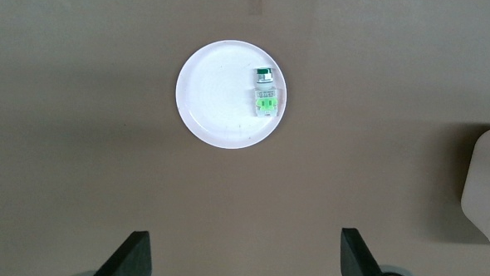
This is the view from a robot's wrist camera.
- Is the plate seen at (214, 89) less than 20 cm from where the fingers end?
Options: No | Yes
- No
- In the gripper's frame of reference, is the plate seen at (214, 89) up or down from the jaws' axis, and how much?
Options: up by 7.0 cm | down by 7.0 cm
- up by 7.0 cm
